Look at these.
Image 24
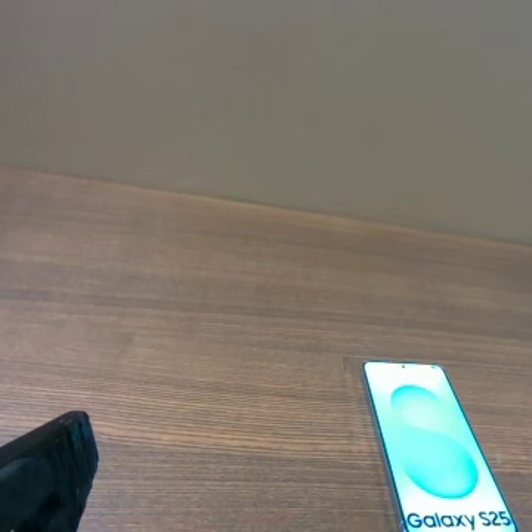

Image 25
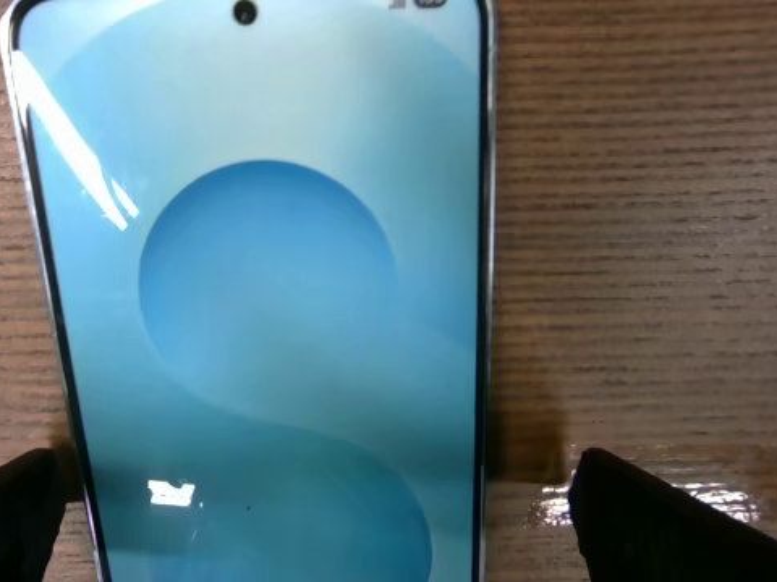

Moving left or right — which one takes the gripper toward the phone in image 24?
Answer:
Right.
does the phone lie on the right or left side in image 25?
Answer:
Left.
